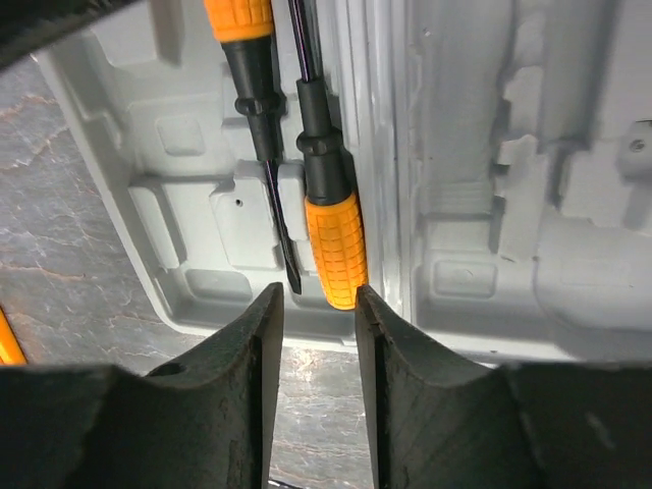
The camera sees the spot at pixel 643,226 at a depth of 12.7 cm.
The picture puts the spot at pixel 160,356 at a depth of 27.4 cm.
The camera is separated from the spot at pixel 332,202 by 14.7 cm.
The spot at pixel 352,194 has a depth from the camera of 14.9 cm.
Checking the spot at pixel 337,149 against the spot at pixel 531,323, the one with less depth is the spot at pixel 337,149.
